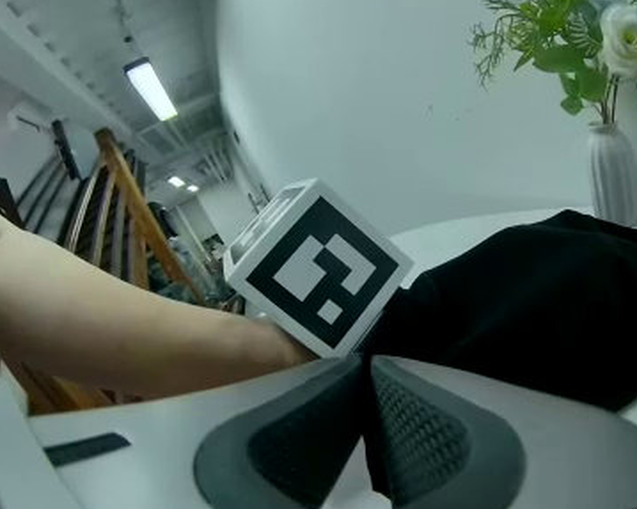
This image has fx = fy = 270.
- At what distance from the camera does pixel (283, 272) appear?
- 12.0 cm
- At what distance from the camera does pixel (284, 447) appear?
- 7.1 cm
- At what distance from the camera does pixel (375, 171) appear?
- 76.6 cm
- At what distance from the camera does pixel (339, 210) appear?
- 12.3 cm
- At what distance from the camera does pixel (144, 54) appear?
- 193.3 cm
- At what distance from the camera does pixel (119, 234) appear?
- 186.5 cm
